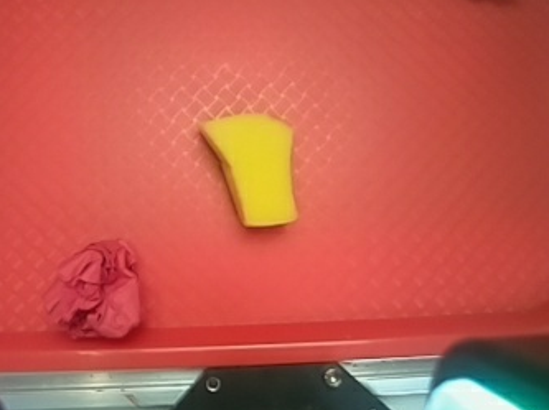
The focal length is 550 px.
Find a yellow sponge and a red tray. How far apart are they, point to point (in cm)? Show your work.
Yellow sponge: pixel (251, 145), depth ≈ 27.7 cm
Red tray: pixel (35, 65), depth ≈ 29.2 cm
Offset across the image ≈ 12.6 cm
Depth offset = 29.2 − 27.7 = 1.5 cm
Distance = √(offset across the image² + depth offset²) = √(12.6² + 1.5²) = 12.7 cm
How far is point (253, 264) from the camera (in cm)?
28.9
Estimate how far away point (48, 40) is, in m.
0.293
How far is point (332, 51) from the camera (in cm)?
29.6
